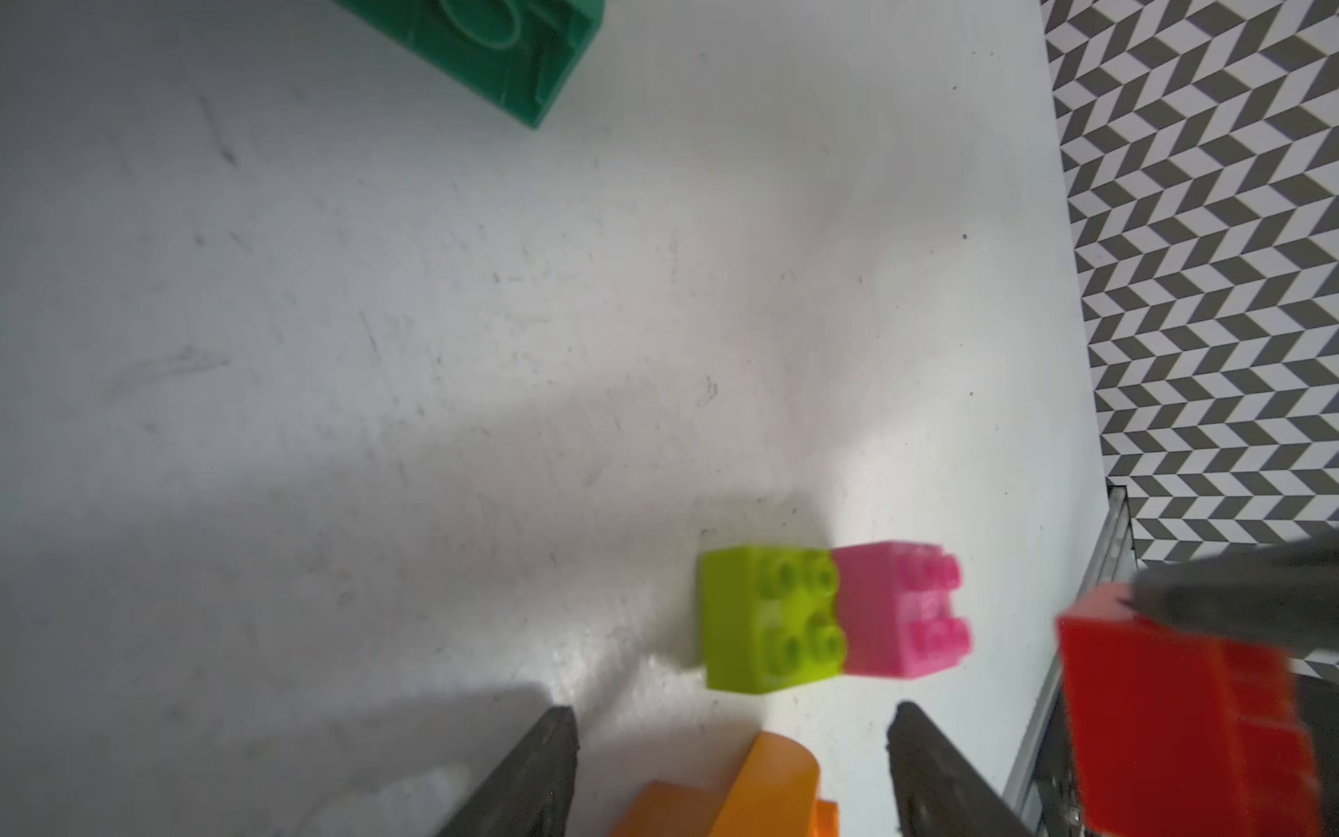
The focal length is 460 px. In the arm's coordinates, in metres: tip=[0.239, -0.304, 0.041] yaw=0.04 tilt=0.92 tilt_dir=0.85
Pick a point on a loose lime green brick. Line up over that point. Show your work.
Loose lime green brick: at (766, 616)
Going straight down, the gripper lands at: (649, 686)
Offset right in the picture: about 0.021 m
Offset up in the picture: about 0.014 m
Picture right, in the arm's axes = (cos(yaw), sin(yaw)) = (cos(0.04), sin(0.04)) = (0.999, 0.040)
Picture up, in the arm's axes = (-sin(yaw), cos(yaw)) = (-0.040, 0.999)
Move = offset right * picture right + offset up * picture up = 0.021 * (0.999, 0.040) + 0.014 * (-0.040, 0.999) = (0.020, 0.015) m
New position = tip + move = (0.239, -0.304) + (0.020, 0.015) = (0.259, -0.289) m
Length of the move = sqrt(0.020^2 + 0.015^2) = 0.025 m
Lined up already (within 0.02 m)? 0.025 >= 0.02, so no
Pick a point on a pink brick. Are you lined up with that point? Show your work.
Pink brick: at (899, 607)
Going straight down, the gripper lands at: (649, 686)
Offset right in the picture: about 0.054 m
Offset up in the picture: about 0.015 m
Picture right, in the arm's axes = (cos(yaw), sin(yaw)) = (cos(0.04), sin(0.04)) = (0.999, 0.040)
Picture up, in the arm's axes = (-sin(yaw), cos(yaw)) = (-0.040, 0.999)
Move = offset right * picture right + offset up * picture up = 0.054 * (0.999, 0.040) + 0.015 * (-0.040, 0.999) = (0.053, 0.017) m
New position = tip + move = (0.239, -0.304) + (0.053, 0.017) = (0.292, -0.287) m
Length of the move = sqrt(0.053^2 + 0.017^2) = 0.056 m
Lined up (within 0.02 m)? 0.056 >= 0.02, so no
